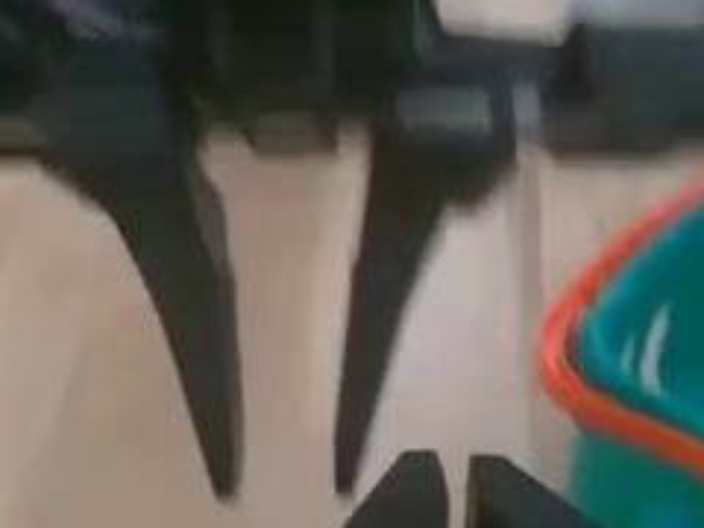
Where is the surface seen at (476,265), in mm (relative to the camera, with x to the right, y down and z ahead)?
(60, 2, 467)

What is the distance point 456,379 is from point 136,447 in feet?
0.45

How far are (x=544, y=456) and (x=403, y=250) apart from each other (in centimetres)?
20.7

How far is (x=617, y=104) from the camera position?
0.619 feet

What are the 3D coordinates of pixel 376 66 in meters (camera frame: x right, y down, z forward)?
(0.005, -0.039, 0.195)

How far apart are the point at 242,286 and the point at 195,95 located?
0.24 m

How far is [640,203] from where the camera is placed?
0.52m

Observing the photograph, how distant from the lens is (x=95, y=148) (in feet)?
0.61

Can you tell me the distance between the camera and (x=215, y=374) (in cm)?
19.8

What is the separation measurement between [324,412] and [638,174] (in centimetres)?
26.2

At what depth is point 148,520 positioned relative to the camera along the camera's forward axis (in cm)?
33.4

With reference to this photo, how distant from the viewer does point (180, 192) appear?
190 mm

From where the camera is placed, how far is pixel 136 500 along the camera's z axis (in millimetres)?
340

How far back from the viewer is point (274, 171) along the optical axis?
1.684 ft

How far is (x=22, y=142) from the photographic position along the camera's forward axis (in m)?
0.21

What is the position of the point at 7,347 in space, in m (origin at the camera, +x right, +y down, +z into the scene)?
(-0.143, 0.035, 0.394)

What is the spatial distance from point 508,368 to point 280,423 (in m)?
0.10

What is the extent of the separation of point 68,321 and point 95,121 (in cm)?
23.9

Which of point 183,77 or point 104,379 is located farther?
point 104,379
